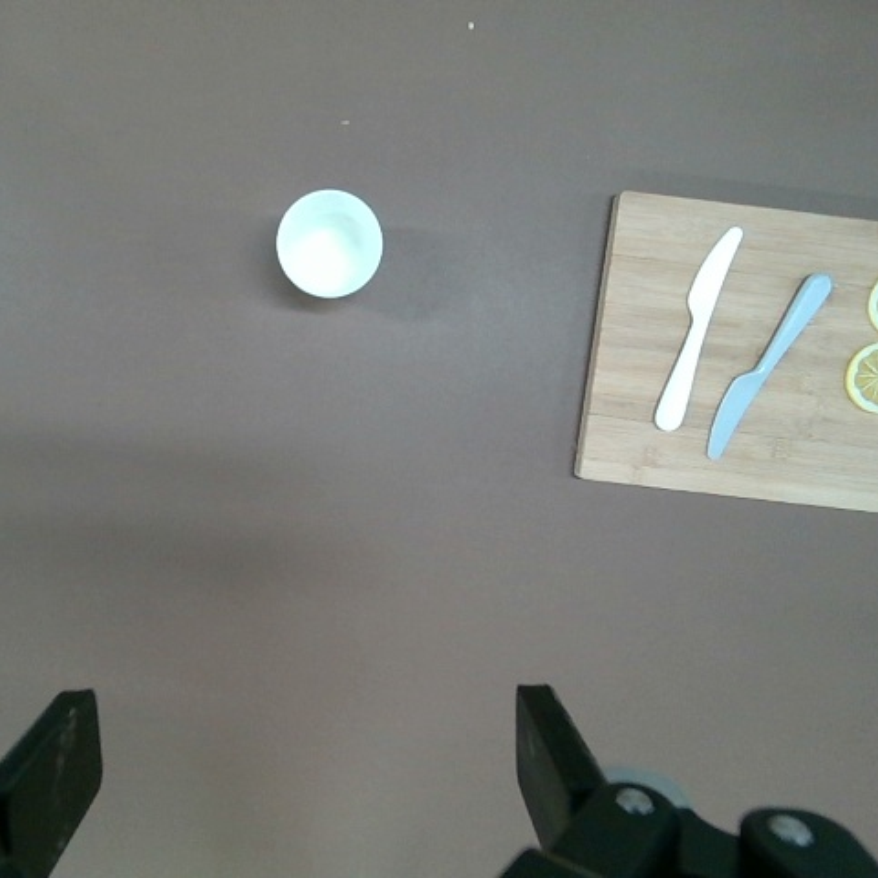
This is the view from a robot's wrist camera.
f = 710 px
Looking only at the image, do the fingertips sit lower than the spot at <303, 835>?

No.

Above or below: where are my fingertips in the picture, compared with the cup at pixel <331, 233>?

Below.

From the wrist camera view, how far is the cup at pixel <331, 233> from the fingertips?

437 mm.

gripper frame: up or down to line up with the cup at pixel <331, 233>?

Up.

